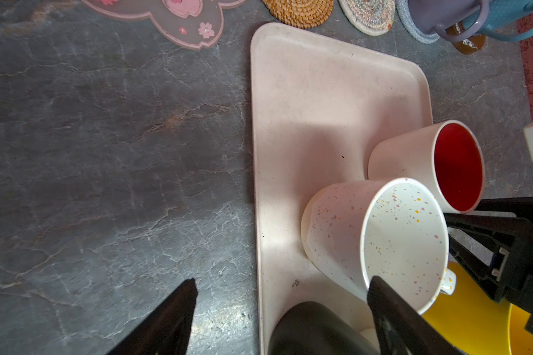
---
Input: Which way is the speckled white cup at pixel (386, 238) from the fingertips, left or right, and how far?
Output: right 104 millimetres
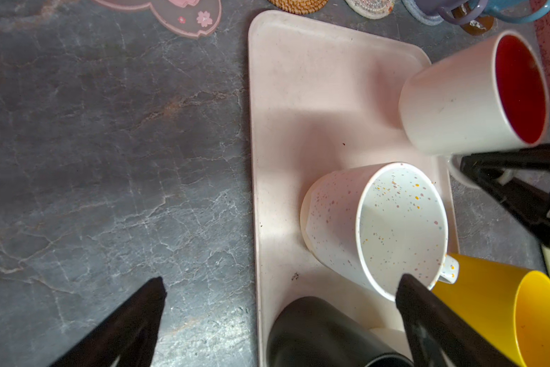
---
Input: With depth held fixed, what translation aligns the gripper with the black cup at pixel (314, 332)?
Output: right 27 millimetres and down 112 millimetres
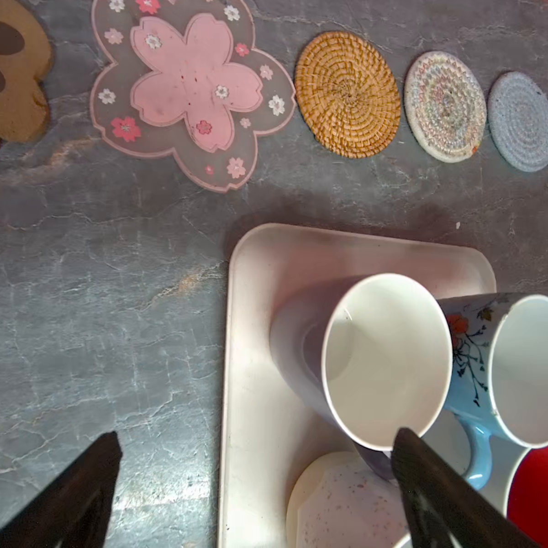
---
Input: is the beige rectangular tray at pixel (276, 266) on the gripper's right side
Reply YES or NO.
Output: YES
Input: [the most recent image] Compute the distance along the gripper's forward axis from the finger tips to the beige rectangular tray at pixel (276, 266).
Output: 156 millimetres
